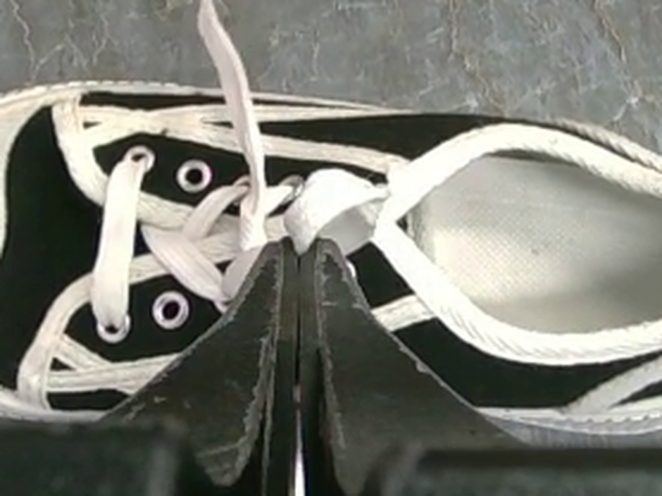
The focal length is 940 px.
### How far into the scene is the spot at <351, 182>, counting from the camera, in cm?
20.8 cm

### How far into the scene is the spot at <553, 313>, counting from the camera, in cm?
24.7 cm

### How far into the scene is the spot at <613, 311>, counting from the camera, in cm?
24.7 cm

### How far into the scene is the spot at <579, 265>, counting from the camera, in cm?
25.1 cm

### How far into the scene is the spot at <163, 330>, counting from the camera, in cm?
22.3 cm

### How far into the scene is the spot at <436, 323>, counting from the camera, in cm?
20.0 cm

